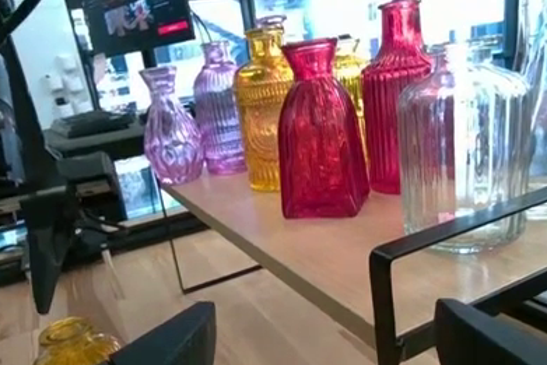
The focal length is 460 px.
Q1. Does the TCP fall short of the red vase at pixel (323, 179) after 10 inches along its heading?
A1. no

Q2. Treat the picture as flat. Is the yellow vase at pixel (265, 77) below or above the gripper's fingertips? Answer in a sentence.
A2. In the picture, the yellow vase at pixel (265, 77) is above the gripper's fingertips.

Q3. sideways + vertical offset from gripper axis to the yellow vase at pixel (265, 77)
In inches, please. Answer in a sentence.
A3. The in-plane displacement between the gripper axis and the yellow vase at pixel (265, 77) amounts to 1 inch left and 2 inches up.

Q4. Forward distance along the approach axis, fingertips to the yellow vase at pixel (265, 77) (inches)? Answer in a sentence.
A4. For the fingertips to be even with the yellow vase at pixel (265, 77), the arm must advance 11 inches.

